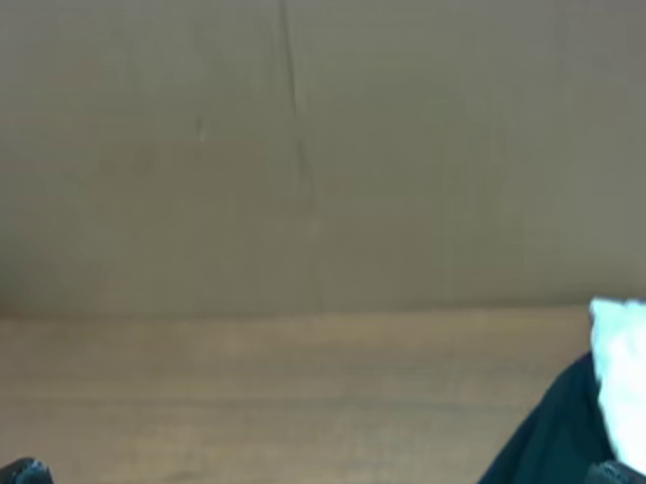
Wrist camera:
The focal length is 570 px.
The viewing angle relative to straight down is 66°.
